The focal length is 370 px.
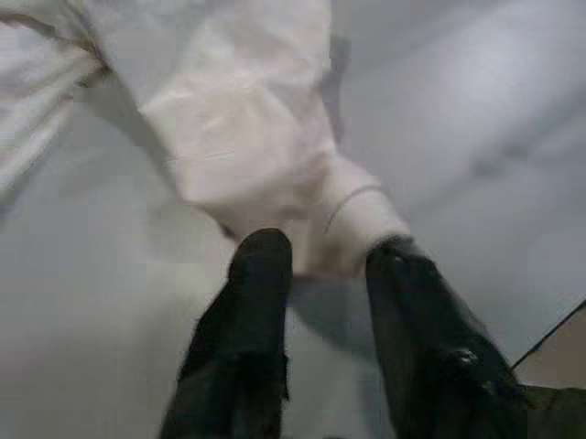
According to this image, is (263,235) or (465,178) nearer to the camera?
(263,235)

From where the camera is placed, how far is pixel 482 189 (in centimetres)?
18.3

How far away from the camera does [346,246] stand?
3.76 inches

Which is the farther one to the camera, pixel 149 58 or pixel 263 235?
pixel 149 58

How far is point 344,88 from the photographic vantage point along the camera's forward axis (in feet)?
0.724

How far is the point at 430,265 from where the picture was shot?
0.247ft

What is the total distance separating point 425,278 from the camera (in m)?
0.071

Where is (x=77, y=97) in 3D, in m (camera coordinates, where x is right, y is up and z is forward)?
(-0.157, 0.089, 0.267)

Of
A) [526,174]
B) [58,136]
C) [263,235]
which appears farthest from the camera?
[58,136]

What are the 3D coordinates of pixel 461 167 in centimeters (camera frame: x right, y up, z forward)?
(8.3, 2.7, 19.0)

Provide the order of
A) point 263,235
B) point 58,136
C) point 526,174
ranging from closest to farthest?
point 263,235, point 526,174, point 58,136

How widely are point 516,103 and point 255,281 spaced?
7.89 inches

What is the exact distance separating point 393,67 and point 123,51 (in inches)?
6.00

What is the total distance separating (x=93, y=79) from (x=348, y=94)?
0.618ft

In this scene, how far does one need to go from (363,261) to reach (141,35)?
175 millimetres

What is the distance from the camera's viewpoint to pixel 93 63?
0.280m

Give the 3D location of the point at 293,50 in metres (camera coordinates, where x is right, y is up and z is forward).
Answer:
(-0.002, 0.091, 0.199)

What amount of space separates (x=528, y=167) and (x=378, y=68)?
4.04 inches

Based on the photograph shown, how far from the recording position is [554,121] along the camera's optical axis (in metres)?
0.197

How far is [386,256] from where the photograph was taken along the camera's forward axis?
0.265 ft

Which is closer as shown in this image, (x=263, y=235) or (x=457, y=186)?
(x=263, y=235)

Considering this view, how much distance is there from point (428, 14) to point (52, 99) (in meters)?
0.269

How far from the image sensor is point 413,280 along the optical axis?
0.072 meters
